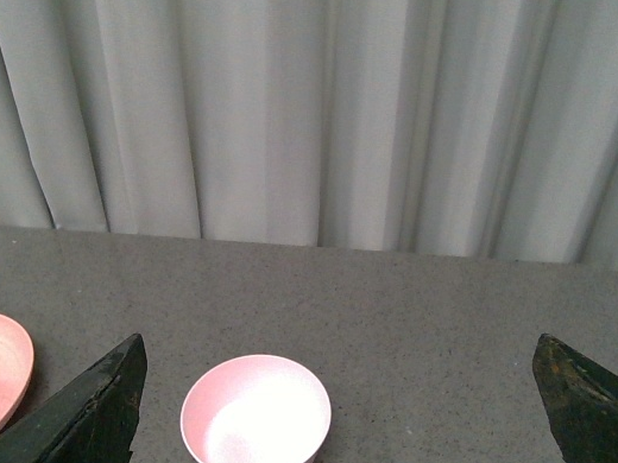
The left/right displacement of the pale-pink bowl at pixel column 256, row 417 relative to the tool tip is 4.2 cm to the left.
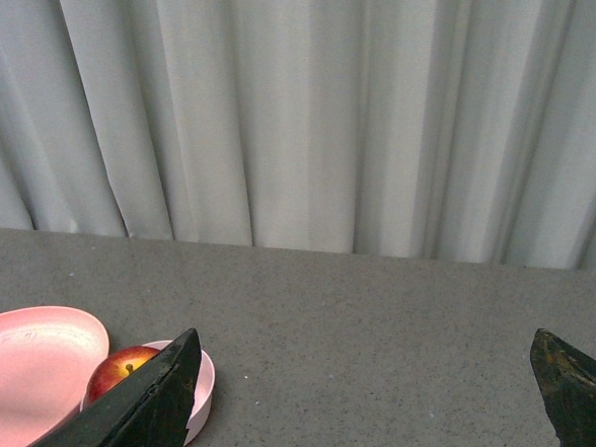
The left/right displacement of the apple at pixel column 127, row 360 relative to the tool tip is 18.9 cm to the left.
